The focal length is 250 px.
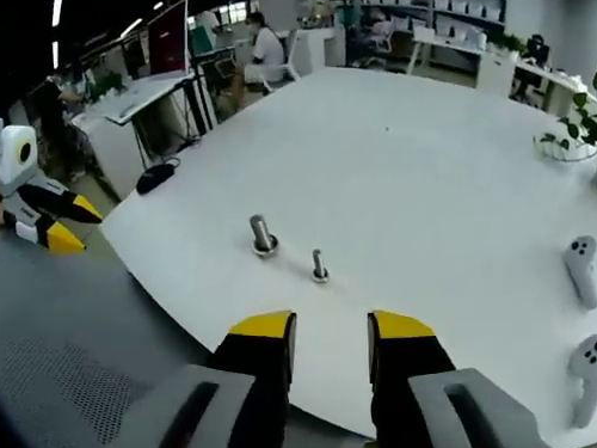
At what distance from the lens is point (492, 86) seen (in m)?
1.849

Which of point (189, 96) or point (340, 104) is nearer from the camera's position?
point (340, 104)

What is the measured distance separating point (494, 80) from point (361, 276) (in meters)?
2.976

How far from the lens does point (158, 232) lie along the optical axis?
43.2 cm

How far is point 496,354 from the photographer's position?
20.1 centimetres

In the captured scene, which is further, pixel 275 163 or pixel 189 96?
pixel 189 96

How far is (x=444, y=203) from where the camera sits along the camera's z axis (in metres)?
0.376

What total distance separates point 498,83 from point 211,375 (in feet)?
10.406

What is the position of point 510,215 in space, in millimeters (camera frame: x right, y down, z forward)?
(370, -6, 329)

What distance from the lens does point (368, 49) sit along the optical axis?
356.8 cm

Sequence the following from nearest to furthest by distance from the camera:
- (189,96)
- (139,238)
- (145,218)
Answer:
1. (139,238)
2. (145,218)
3. (189,96)

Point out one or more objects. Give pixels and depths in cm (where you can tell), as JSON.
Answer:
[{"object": "thinner stud", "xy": [319, 264], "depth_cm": 30.9}, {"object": "grey mesh chair", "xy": [51, 357]}, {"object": "thicker threaded stud", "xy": [264, 235], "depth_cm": 33.5}]

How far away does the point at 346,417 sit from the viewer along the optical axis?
0.202 meters

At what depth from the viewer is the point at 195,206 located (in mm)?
468

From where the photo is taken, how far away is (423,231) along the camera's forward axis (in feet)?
1.139

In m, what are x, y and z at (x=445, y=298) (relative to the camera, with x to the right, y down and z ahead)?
(0.182, 0.098, 0.270)

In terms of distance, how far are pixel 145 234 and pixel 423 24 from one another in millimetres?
5715

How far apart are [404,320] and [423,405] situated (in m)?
0.049
